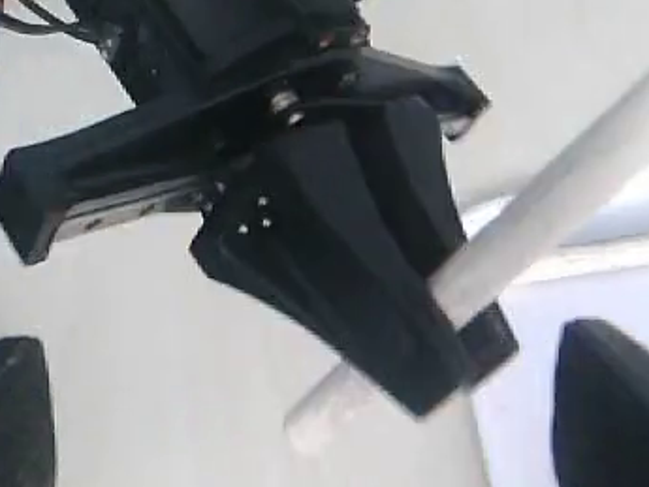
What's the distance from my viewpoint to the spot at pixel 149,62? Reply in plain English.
Relative to the camera, the spot at pixel 149,62 sits at a depth of 23.9 centimeters.
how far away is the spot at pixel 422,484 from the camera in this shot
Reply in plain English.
The distance between the lens and the spot at pixel 422,484 is 40.7 centimeters.
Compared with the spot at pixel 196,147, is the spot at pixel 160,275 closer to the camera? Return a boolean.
false
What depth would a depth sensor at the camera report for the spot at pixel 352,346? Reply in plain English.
The range from the camera to the spot at pixel 352,346 is 20.7 centimeters.
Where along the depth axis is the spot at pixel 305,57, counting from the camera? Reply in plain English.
The depth of the spot at pixel 305,57 is 22.5 centimeters.
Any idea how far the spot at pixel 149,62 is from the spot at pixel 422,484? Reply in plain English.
In the real scene, the spot at pixel 149,62 and the spot at pixel 422,484 are separated by 24.0 centimeters, point to point.
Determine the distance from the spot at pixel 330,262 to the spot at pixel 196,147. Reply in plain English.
Straight-line distance, the spot at pixel 330,262 to the spot at pixel 196,147: 4.4 centimeters.
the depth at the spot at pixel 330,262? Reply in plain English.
The z-distance from the camera to the spot at pixel 330,262 is 20.5 centimeters.
